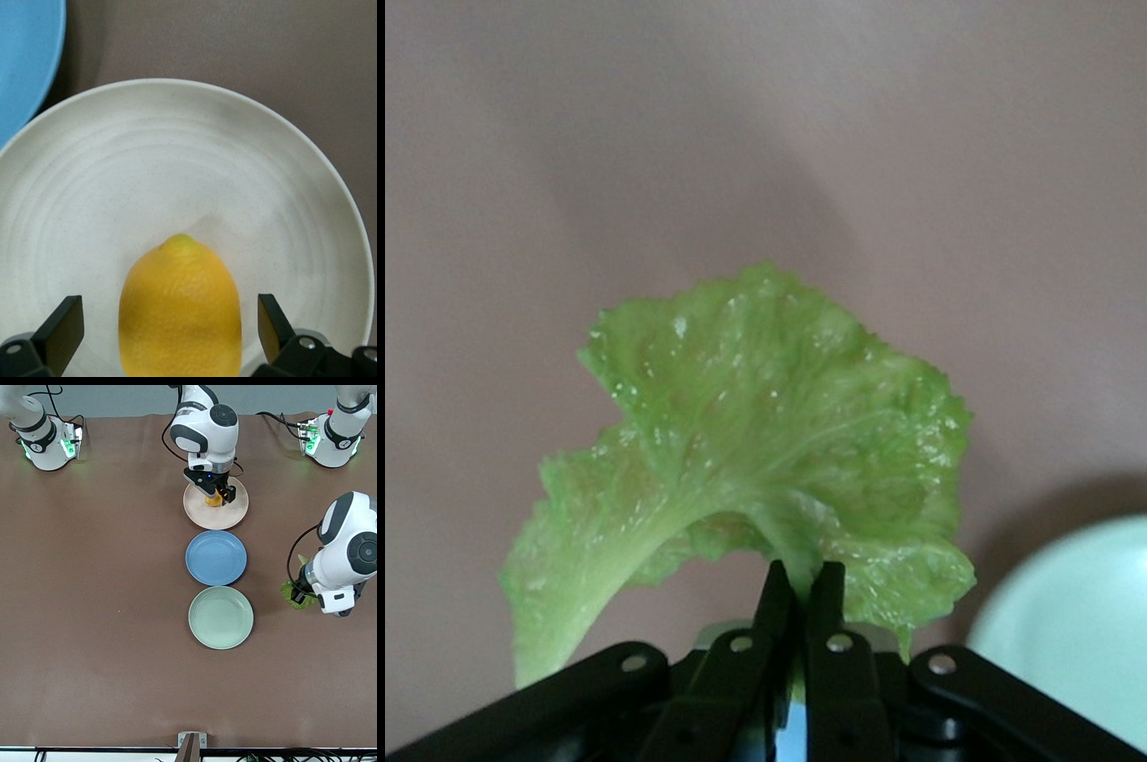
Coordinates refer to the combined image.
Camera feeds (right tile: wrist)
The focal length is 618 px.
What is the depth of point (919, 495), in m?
0.161
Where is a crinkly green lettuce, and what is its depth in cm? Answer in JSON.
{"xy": [754, 461], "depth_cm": 15.3}
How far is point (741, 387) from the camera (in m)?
0.154
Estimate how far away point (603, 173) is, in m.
0.307
